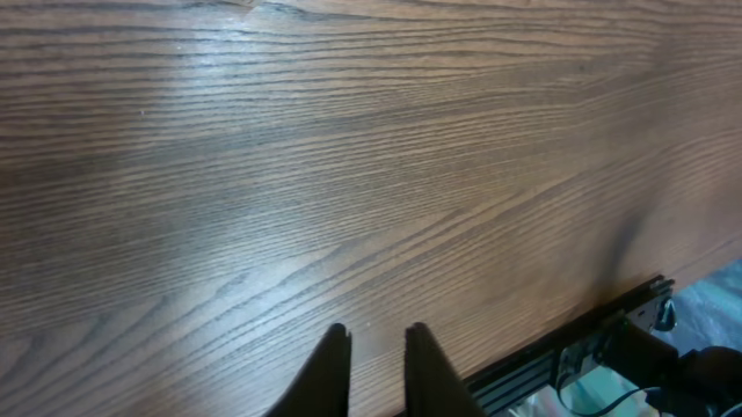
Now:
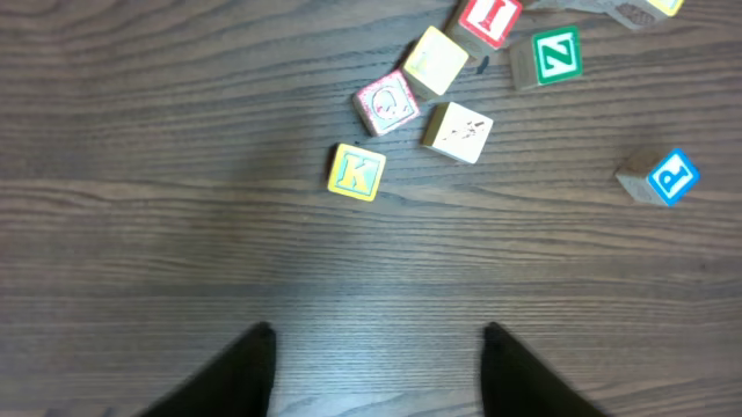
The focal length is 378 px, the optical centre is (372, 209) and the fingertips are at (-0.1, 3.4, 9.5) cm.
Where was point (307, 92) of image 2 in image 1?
out of view
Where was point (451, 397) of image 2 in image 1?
[388, 237]
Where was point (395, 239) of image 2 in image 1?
[301, 65]
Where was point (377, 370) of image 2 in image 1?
[309, 226]
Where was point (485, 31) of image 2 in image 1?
out of view
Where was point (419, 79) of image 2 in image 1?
out of view
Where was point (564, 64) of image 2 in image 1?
out of view
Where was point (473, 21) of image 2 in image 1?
out of view
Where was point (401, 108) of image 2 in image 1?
out of view
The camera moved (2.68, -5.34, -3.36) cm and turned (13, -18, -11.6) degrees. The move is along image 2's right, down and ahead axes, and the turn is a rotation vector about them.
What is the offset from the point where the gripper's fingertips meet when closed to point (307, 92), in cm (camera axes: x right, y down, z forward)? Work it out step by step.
In image 1: out of view, so can't triangulate
Estimated depth: about 24.5 cm
Right of the camera = (x - centre x) * depth / focal length = (307 - 372) * 24.5 / 378 = -4.2 cm
Down from the camera = (y - centre y) * depth / focal length = (92 - 209) * 24.5 / 378 = -7.6 cm
From the fingertips = (right, down, depth) - fingertips = (-4.2, -7.6, 24.5) - (-0.1, 3.4, 9.5) = (-4.1, -11.0, 15.0) cm
Between the fingers? no
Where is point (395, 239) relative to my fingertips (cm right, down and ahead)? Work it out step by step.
In image 1: (301, 65)
Lens distortion: small
With the camera's turn undone = (301, 65) rotated by (-13, 18, 11.6) degrees = (442, 158)
Parallax in y = 158 - 239 = -81 px
Pixels from centre = 158 - 209 = -51 px
Depth = (focal length * move down - pixels from centre * move ahead) / parallax = (378 * (-5.34) - (-51) * (-3.36)) / (-81) = (-2018.52 - 171.36) / (-81) = -2189.88 / (-81) = 27.0 cm
Right of the camera = (x - centre x) * depth / focal length = (395 - 372) * 27.0 / 378 = 1.6 cm
Down from the camera = (y - centre y) * depth / focal length = (239 - 209) * 27.0 / 378 = 2.1 cm
From the fingertips = (right, down, depth) - fingertips = (1.6, 2.1, 27.0) - (-0.1, 3.4, 9.5) = (1.7, -1.3, 17.5) cm
Between the fingers? no
